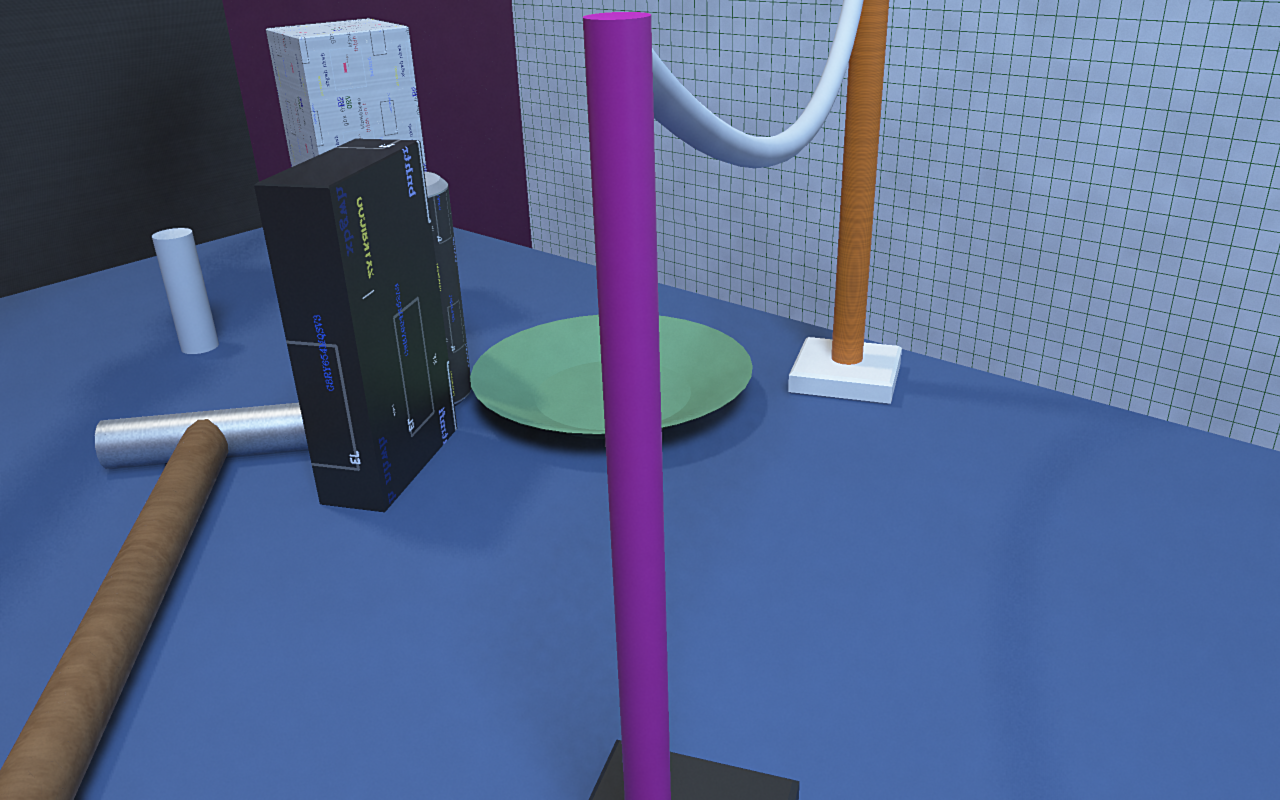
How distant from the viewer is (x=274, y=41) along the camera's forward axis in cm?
66.5

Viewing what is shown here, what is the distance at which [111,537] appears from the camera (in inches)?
19.45

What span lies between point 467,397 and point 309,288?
175mm

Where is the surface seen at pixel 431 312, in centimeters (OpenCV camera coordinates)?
(-11.0, -4.6, 53.6)

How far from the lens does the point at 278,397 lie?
2.059 feet

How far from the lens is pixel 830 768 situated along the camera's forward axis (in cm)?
35.1

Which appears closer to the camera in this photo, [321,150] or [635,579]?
[635,579]

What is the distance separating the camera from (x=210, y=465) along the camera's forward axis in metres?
0.518

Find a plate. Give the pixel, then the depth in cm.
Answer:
[569,374], 63.4 cm

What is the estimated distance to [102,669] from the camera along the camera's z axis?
0.376m

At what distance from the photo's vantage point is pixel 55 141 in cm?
100.1

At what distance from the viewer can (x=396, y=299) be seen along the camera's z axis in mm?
497

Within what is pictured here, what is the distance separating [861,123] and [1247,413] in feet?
1.426

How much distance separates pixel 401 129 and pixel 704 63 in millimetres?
398

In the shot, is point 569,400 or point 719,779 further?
point 569,400

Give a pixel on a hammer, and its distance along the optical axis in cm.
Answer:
(134, 582), 42.0 cm

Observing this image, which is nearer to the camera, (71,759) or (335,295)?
(71,759)

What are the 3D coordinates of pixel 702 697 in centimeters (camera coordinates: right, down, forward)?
(2.4, 11.3, 38.4)

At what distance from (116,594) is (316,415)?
12.0cm
